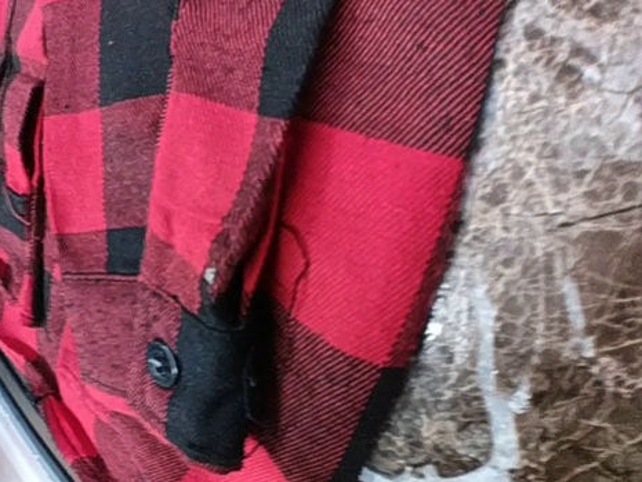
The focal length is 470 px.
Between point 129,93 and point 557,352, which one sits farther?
point 129,93

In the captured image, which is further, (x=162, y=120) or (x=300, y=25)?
(x=162, y=120)

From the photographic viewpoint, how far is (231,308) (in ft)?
0.302

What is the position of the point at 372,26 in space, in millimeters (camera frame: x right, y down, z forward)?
(10, -38, 79)

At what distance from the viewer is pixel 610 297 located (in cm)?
6.8

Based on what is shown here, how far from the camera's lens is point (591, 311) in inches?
2.74

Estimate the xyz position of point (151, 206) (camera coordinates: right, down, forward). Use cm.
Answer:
(-4.0, -0.8, 10.6)

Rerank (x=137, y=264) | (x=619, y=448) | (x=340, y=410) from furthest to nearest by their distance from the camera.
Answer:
(x=137, y=264) > (x=340, y=410) > (x=619, y=448)

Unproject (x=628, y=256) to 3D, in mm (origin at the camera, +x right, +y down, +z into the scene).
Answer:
(50, 1, 65)

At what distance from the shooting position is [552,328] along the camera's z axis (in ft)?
0.242

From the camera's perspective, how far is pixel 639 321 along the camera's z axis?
6.5cm

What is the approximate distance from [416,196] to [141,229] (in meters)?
0.073

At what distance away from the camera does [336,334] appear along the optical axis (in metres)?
0.090

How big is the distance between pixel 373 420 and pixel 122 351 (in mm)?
72

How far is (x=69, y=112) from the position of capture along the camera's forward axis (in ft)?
0.419

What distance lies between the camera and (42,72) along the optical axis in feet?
0.476

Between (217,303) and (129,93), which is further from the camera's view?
(129,93)

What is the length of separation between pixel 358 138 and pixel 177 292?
2.05 inches

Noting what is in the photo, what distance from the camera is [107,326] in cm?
12.3

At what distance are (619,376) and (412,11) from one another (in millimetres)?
71

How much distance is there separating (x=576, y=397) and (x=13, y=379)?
0.304 m

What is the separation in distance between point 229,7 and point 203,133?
1.08 inches

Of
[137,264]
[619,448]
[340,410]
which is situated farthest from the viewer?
[137,264]
